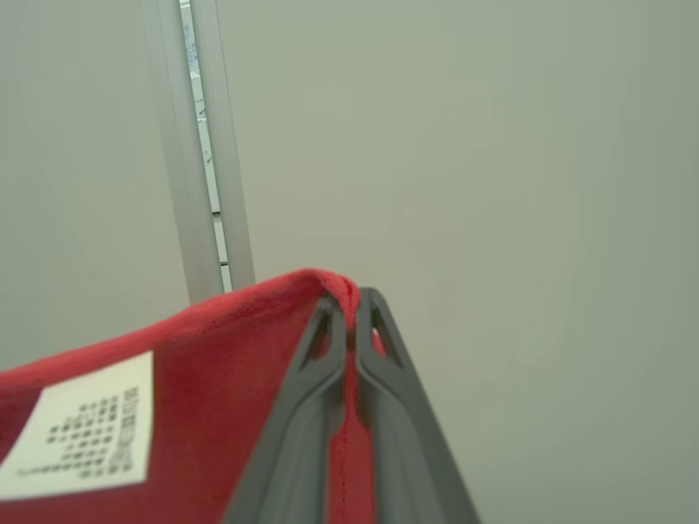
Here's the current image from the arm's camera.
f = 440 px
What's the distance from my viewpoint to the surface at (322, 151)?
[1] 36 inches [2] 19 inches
[2] 19 inches
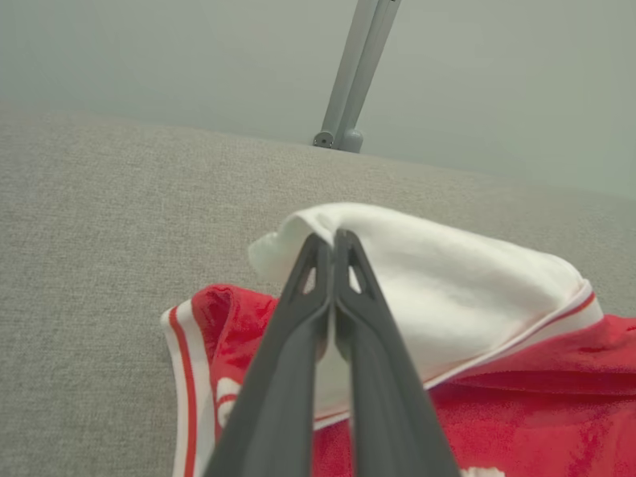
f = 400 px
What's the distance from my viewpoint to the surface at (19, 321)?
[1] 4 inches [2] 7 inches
[2] 7 inches
